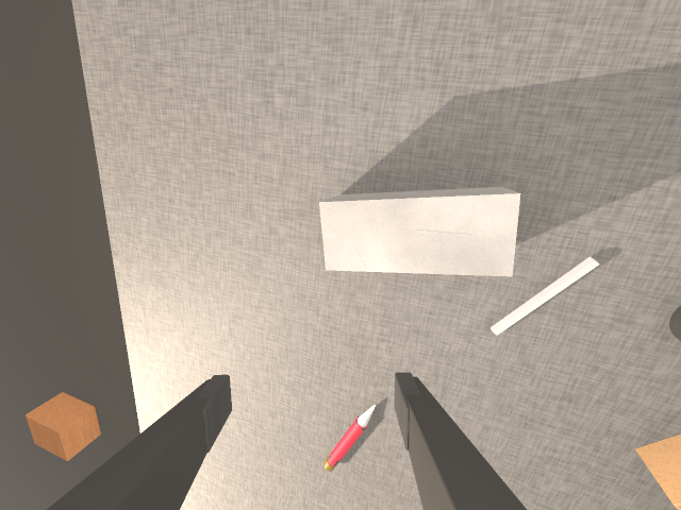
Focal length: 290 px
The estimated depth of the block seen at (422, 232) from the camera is 0.151 m.
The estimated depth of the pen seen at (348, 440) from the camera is 0.252 m.
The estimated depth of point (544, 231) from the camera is 0.170 m.
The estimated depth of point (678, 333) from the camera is 0.159 m.
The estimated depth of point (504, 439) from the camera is 0.218 m.
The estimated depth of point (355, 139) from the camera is 0.186 m.
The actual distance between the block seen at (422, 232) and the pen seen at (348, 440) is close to 0.203 m.
